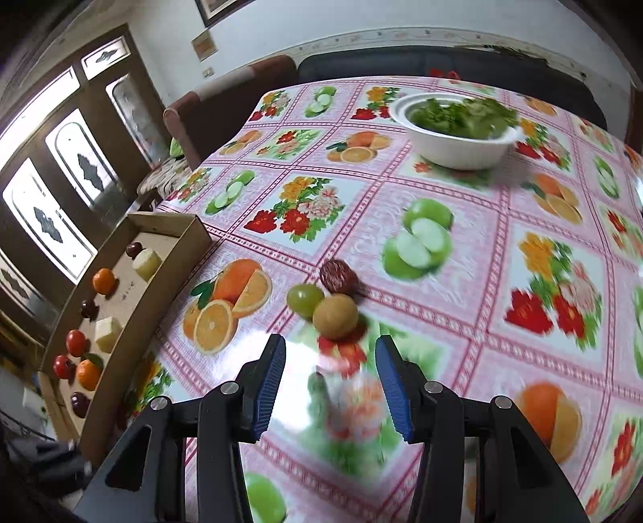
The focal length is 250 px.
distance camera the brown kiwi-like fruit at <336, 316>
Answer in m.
Around 0.14 m
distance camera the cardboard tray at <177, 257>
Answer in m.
Around 0.20 m
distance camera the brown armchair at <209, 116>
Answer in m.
Around 1.03 m
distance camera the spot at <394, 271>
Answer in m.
Around 0.17 m
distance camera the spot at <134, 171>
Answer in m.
Around 2.14 m
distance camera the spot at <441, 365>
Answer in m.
Around 0.13 m
